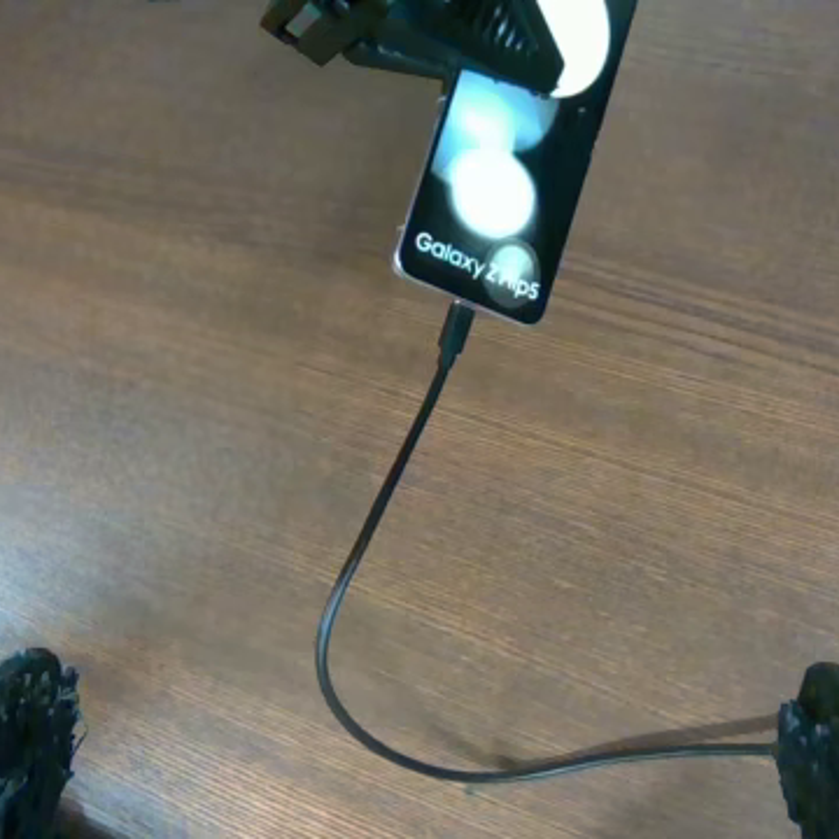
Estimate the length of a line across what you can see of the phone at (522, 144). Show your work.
Real size ≈ 6.4 cm
Endpoints: (442, 119), (589, 165)
Size in the image = √((589 - 442)² + (165 - 119)²) = 154 px
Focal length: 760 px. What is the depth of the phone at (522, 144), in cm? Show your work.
Distance = focal length × real size / size in the image = 760 × 6.4 / 154 = 31.6 cm
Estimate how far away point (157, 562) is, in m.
0.397
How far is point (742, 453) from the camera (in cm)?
36.1
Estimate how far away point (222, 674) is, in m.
0.370
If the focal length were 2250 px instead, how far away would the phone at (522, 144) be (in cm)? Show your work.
Distance = focal length × real size / size in the image = 2250 × 6.4 / 154 = 93.5 cm
